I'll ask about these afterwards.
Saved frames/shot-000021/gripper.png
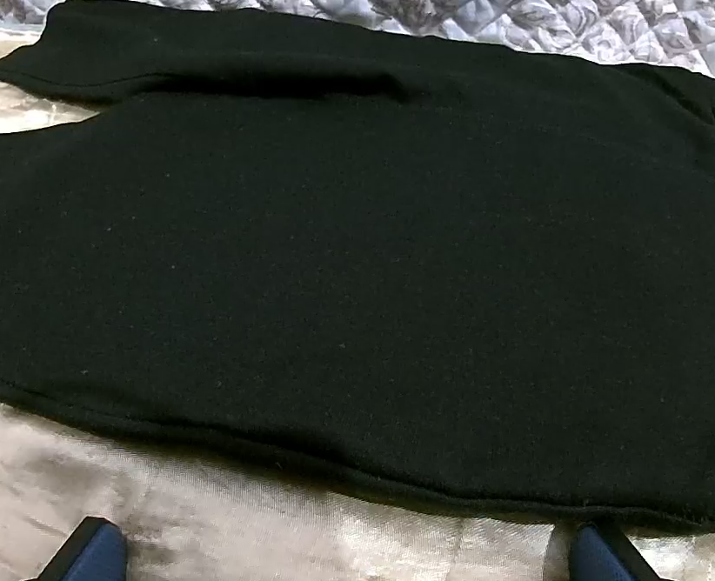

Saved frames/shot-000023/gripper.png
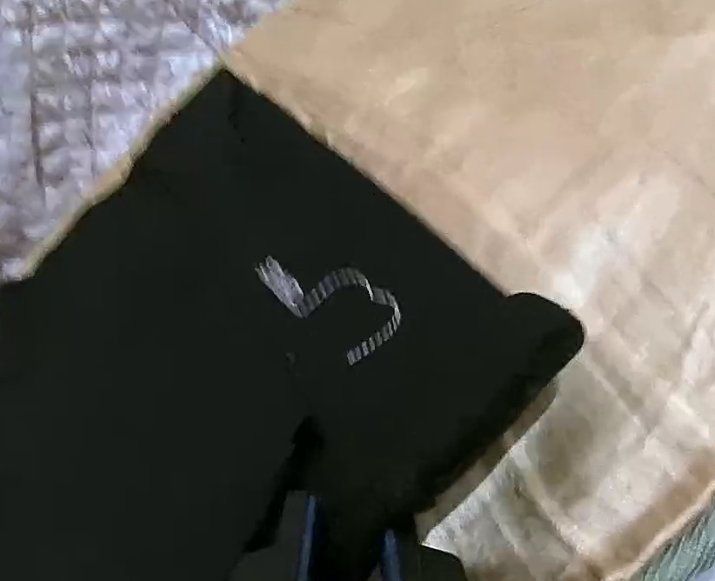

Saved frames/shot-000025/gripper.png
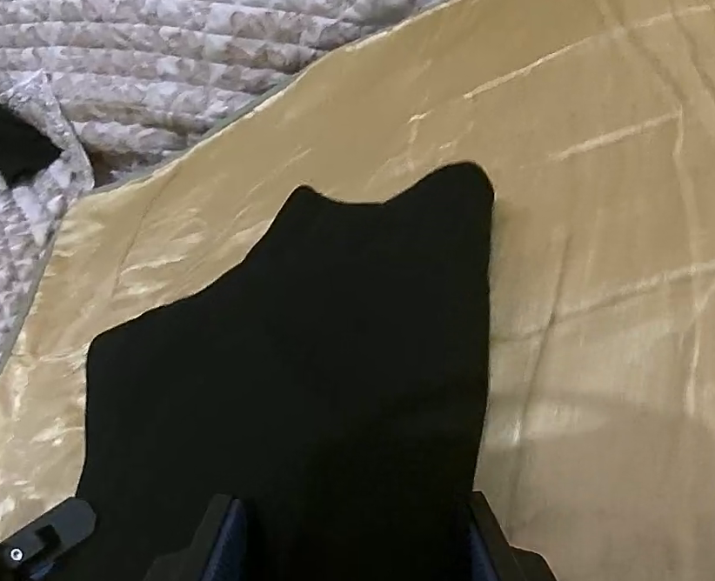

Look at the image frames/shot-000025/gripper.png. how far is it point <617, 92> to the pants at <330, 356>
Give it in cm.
Roughly 14.1 centimeters
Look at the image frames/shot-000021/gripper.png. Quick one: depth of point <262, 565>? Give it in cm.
Roughly 9.2 centimeters
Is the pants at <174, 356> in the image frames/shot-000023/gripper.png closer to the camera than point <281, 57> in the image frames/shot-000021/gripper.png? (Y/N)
Y
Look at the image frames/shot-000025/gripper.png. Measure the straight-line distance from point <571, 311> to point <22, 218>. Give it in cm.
Roughly 61.6 centimeters
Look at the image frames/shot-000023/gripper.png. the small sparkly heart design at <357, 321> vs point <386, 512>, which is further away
The small sparkly heart design at <357, 321>
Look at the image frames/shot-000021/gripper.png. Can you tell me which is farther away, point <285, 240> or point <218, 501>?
Point <285, 240>
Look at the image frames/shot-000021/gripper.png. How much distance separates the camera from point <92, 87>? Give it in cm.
Roughly 26.6 centimeters
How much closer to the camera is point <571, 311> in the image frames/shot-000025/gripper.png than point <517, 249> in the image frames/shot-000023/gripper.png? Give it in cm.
2.3 centimeters
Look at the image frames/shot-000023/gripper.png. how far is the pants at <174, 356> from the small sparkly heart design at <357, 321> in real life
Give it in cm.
Roughly 8.5 centimeters
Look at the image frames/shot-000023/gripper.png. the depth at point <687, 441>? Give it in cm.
Roughly 10.3 centimeters
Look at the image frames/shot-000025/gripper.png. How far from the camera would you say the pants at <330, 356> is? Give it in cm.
Roughly 16.6 centimeters
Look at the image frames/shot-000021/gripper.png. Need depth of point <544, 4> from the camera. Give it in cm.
Roughly 36.1 centimeters
